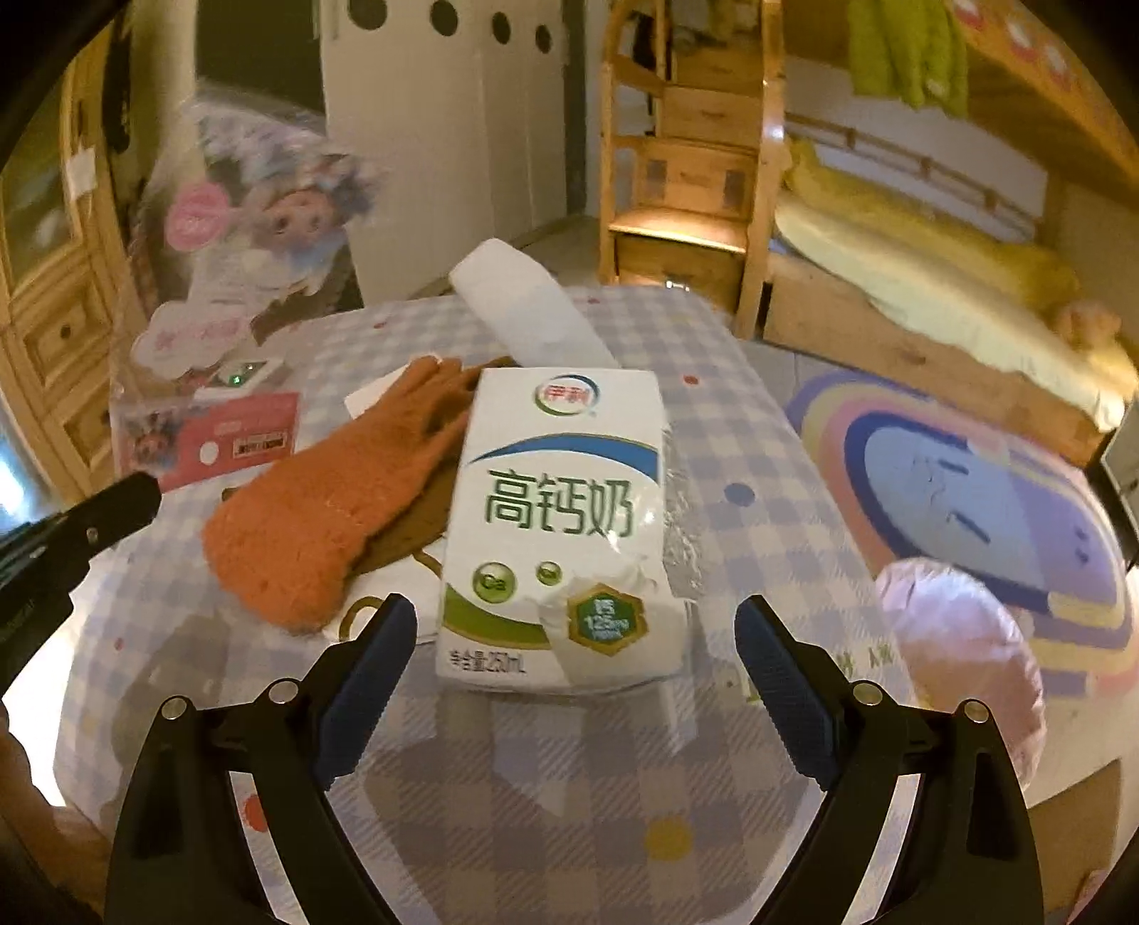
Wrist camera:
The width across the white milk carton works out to 63 millimeters.
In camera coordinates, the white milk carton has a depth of 127 millimeters.
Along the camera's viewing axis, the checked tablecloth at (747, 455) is 215 millimeters out.
